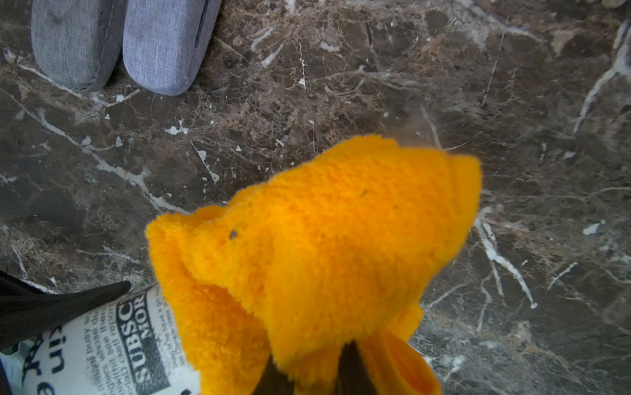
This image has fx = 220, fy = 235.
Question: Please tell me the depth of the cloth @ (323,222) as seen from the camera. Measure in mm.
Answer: Approx. 64 mm

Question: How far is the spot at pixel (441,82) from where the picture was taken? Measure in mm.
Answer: Approx. 169 mm

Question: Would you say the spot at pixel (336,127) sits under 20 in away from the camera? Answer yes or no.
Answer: Yes

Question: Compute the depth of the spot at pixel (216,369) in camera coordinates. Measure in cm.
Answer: Approx. 8.5 cm

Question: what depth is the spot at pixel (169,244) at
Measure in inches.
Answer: Approx. 3.5 in

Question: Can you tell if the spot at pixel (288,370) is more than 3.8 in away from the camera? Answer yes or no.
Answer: No

